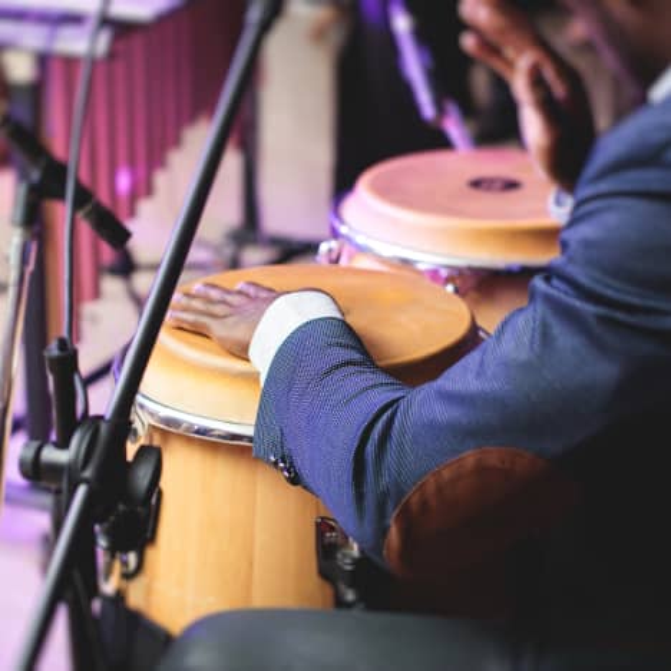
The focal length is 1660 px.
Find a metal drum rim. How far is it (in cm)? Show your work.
Position in the image: (417, 255)
Edge pixels: (331, 230), (544, 267)
Apparent size = √((544 − 331)² + (267 − 230)²) = 216 px
True size ≈ 24.4 cm
Distance from the camera = focal length × true size / apparent size = 1660 × 24.4 / 216 = 187.5 cm
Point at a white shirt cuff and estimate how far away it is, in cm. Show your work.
Position in the image: (287, 324)
Edge pixels: (250, 357), (323, 293)
Apparent size = √((323 − 250)² + (357 − 293)²) = 97 px
True size ≈ 8.4 cm
Distance from the camera = focal length × true size / apparent size = 1660 × 8.4 / 97 = 143.8 cm
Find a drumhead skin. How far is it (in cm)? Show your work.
Position in the image: (364, 303)
Edge pixels: (141, 386), (462, 303)
Apparent size = √((462 − 141)² + (386 − 303)²) = 332 px
True size ≈ 30.1 cm
Distance from the camera = focal length × true size / apparent size = 1660 × 30.1 / 332 = 150.5 cm
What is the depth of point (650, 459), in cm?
123.9
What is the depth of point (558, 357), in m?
1.230
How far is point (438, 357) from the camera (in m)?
1.493
